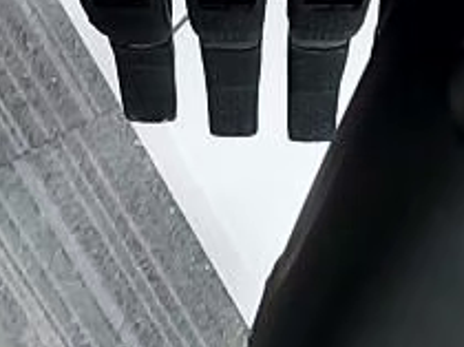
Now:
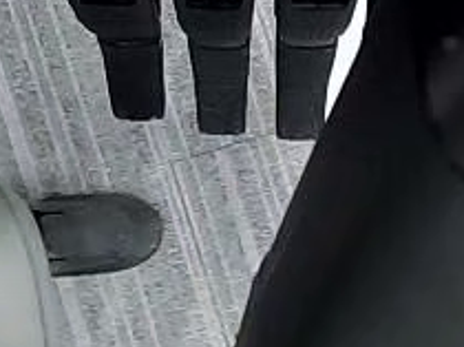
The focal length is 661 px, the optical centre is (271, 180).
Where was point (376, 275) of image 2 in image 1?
on the gripper
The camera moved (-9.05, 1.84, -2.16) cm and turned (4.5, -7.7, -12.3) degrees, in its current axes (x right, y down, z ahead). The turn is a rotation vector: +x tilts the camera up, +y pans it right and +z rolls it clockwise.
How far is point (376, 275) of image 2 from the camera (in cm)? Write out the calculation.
Same point in image 1: it moves with the camera, so can't triangulate
Estimated depth ≈ 4.7 cm
